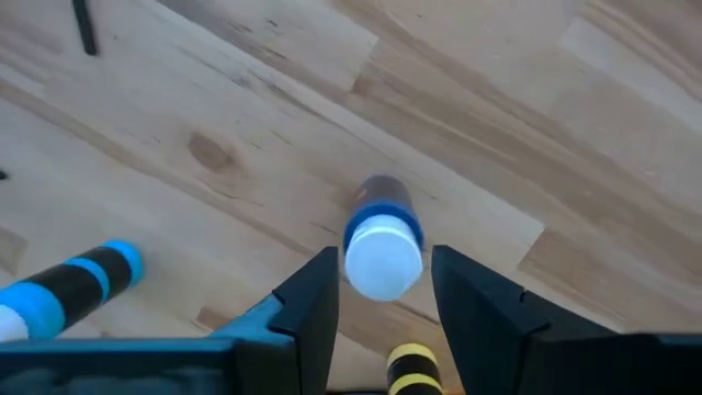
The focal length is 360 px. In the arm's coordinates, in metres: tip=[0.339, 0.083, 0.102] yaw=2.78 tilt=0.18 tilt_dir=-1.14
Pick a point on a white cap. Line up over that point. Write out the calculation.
White cap: at (13, 327)
Going straight down, the gripper lands at: (394, 242)
Error right in the image ~ -0.168 m
Error up in the image ~ -0.050 m
Image right, in the arm's axes = (cos(yaw), sin(yaw)) = (cos(2.78), sin(2.78)) = (-0.935, 0.354)
Image up, in the arm's axes = (-sin(yaw), cos(yaw)) = (-0.354, -0.935)
Move = error right * image right + error up * image up = -0.168 * (-0.935, 0.354) + (-0.050) * (-0.354, -0.935) = (0.175, -0.013) m
Goal = tip + move = (0.339, 0.083) + (0.175, -0.013) = (0.514, 0.070) m
Length of the move = sqrt(0.175**2 + (-0.013)**2) = 0.175 m
Lined up before the move (within 0.02 m)? 0.175 >= 0.02, so no
